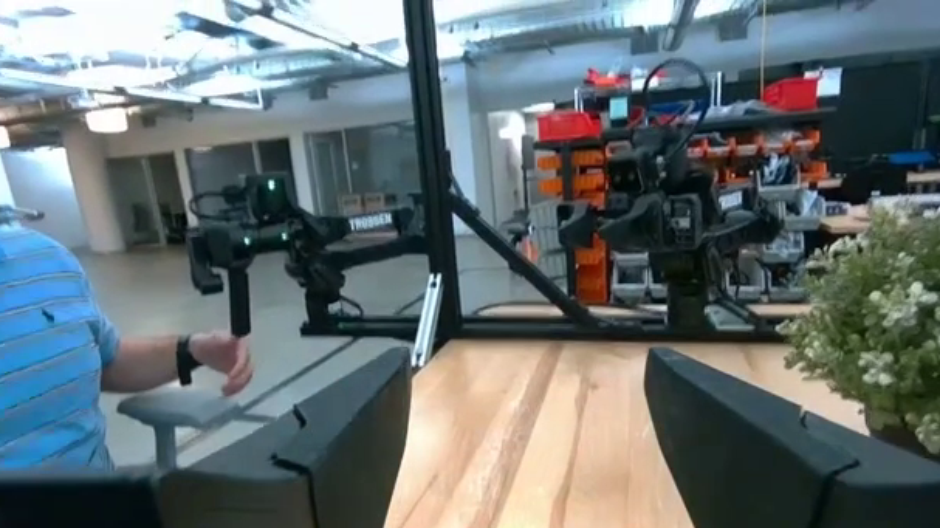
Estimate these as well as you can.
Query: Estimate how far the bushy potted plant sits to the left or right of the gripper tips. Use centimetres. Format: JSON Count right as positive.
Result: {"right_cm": 23.5}
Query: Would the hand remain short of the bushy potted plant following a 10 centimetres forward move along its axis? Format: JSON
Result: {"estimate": true}
